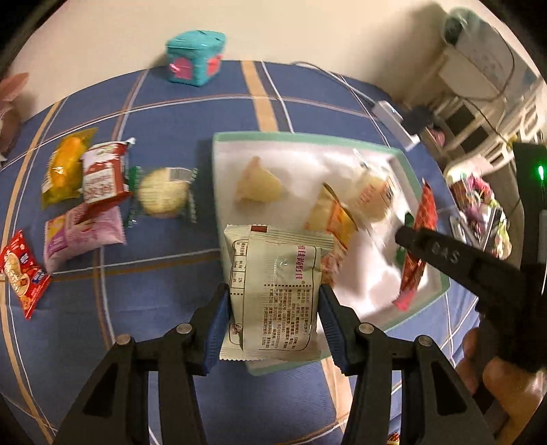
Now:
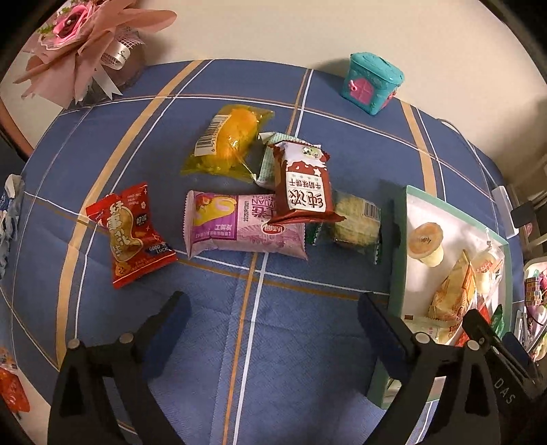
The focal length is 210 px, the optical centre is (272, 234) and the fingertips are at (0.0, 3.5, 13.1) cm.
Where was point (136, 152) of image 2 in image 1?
[20, 205]
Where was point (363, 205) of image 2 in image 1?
[168, 172]
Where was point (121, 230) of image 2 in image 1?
[12, 270]
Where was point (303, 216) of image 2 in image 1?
[98, 206]
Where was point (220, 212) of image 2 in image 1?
[56, 229]
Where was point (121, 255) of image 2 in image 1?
[19, 290]
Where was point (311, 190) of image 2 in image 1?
[103, 182]
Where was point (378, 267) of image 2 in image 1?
[203, 225]
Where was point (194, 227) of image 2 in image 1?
[47, 248]
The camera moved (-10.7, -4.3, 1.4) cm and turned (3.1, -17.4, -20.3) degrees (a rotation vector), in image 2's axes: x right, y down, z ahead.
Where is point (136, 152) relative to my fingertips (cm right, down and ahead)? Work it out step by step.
Match in image 1: (20, 205)
Lens distortion: too large to triangulate
Depth ≈ 21.7 cm
Right of the camera ≈ -17.8 cm
Down from the camera ≈ -10.7 cm
Offset = (right, down, depth) − fingertips = (-17.8, -10.7, 21.7) − (0.0, 3.5, 13.1) = (-17.8, -14.2, 8.6) cm
Is that point where the fingertips would close? no
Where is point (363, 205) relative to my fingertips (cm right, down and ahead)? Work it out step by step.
Match in image 1: (168, 172)
Lens distortion: too large to triangulate
Depth ≈ 18.9 cm
Right of the camera ≈ 8.9 cm
Down from the camera ≈ -2.9 cm
Offset = (right, down, depth) − fingertips = (8.9, -2.9, 18.9) − (0.0, 3.5, 13.1) = (8.9, -6.4, 5.8) cm
Is that point where the fingertips would close? no
